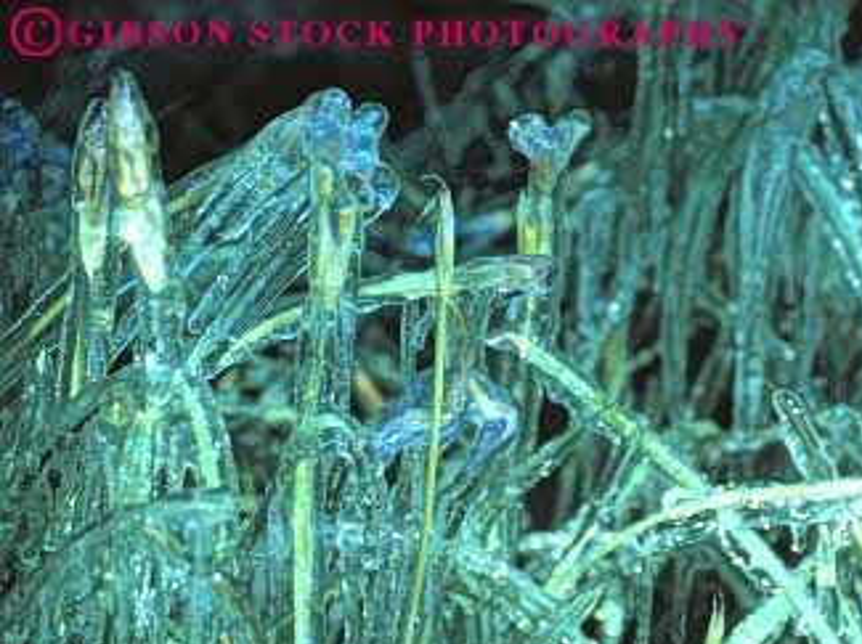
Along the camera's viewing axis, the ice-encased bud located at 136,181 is 78 cm out.
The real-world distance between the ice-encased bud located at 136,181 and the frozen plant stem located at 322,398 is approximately 8 cm.
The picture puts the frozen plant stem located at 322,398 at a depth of 81 cm.
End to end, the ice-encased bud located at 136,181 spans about 6 cm.
